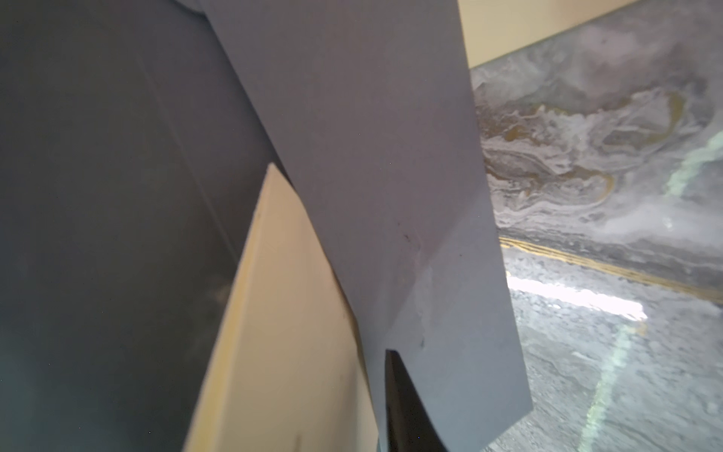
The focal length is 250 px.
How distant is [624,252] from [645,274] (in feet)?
0.04

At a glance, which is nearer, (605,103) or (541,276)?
(605,103)

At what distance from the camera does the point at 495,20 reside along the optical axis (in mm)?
98

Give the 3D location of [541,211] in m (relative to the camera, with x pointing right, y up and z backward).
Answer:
(0.080, 0.004, -0.113)

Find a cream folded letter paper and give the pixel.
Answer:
(290, 313)

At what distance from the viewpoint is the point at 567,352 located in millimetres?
128

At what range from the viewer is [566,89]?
9.4cm

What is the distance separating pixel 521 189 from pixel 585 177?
0.87 inches

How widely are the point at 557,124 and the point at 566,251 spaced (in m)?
0.05

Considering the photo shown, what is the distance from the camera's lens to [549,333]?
130 mm

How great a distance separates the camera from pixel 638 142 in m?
0.09

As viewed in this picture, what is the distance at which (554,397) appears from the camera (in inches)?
5.55

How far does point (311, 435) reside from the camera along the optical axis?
64 mm

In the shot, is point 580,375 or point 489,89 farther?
point 580,375

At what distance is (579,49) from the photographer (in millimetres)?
89

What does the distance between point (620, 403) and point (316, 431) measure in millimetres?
153

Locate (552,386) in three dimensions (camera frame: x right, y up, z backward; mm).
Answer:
(105, -84, -139)
